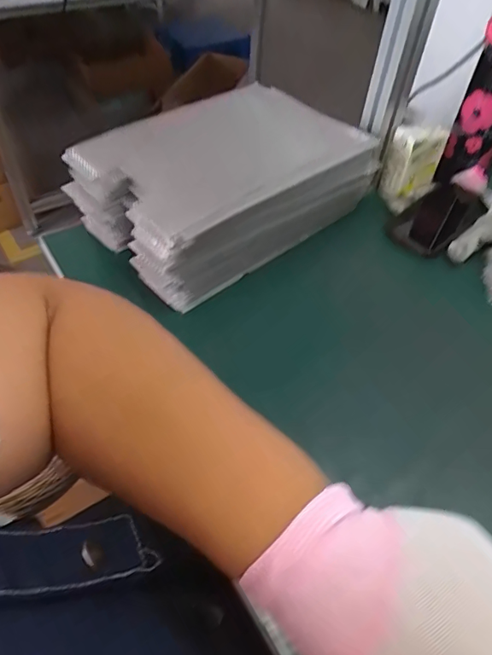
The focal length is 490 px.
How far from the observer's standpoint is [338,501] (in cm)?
21.6

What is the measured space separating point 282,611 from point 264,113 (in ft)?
2.26

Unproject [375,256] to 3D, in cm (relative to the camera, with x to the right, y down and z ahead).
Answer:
(17.1, -9.4, 65.5)

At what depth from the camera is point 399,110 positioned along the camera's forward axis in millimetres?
693

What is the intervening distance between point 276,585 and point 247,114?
67.1 cm

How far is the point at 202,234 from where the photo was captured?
539 millimetres

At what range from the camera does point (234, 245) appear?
587 mm

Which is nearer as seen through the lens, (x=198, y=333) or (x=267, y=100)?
(x=198, y=333)

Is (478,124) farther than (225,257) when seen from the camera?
Yes

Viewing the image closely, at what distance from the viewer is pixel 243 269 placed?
63.4 centimetres

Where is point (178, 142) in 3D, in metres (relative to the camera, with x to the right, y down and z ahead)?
(-0.089, -0.243, 0.646)

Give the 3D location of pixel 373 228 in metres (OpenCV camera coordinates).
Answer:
(0.189, -0.147, 0.731)

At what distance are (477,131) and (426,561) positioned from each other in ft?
2.28

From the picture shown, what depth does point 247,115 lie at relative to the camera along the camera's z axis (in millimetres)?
725

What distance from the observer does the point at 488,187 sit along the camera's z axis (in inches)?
29.18

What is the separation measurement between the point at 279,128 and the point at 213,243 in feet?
0.92

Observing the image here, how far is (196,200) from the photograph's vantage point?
0.59m

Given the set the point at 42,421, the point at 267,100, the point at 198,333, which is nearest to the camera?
the point at 42,421

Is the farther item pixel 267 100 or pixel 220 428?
pixel 267 100

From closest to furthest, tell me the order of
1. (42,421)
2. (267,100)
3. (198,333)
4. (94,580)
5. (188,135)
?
1. (94,580)
2. (42,421)
3. (198,333)
4. (188,135)
5. (267,100)

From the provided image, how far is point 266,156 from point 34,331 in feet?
1.77

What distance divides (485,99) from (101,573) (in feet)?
2.46

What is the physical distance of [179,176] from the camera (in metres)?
0.57
